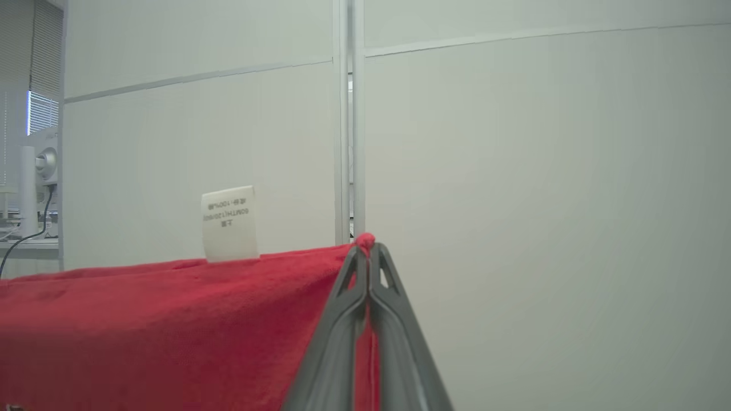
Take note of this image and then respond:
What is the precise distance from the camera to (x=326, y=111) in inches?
27.93

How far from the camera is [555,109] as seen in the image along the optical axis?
0.59m

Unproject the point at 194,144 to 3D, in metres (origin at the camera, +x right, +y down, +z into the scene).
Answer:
(-0.485, -0.240, 0.794)

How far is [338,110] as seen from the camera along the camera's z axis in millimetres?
702

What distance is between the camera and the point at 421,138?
26.03 inches

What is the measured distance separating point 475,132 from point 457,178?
0.363 feet

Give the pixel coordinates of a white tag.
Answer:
(230, 223)

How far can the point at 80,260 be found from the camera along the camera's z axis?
0.89 m

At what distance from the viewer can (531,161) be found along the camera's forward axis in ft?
1.99

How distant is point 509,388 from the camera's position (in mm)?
614

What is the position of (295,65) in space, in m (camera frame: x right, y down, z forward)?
(-0.182, -0.423, 0.728)

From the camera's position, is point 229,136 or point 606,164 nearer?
point 606,164

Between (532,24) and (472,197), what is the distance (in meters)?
0.40

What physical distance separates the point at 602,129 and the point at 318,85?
2.117 feet

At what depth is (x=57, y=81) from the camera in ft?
2.97

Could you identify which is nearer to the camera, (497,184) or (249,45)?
(497,184)

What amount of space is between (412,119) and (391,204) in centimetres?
20.6
